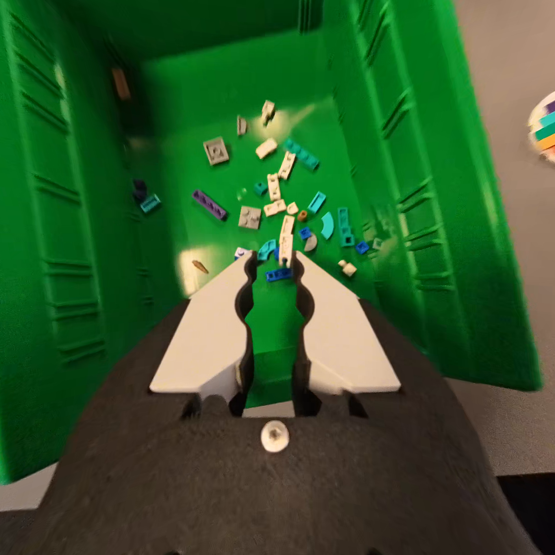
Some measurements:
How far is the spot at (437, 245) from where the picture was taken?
roughly 11.7 centimetres
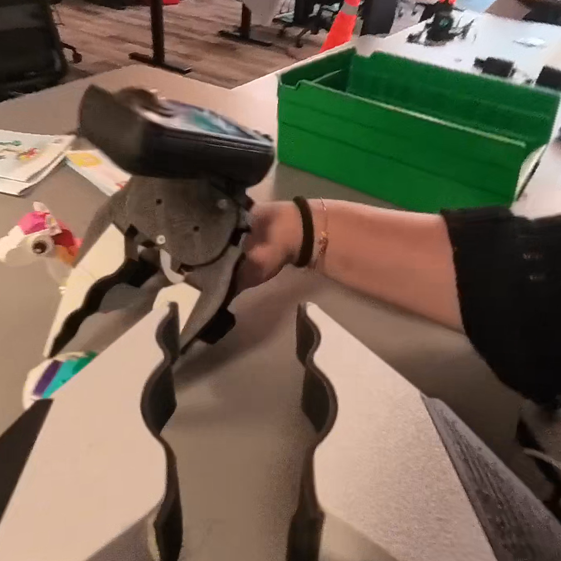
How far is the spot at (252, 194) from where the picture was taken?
roughly 54.4 centimetres
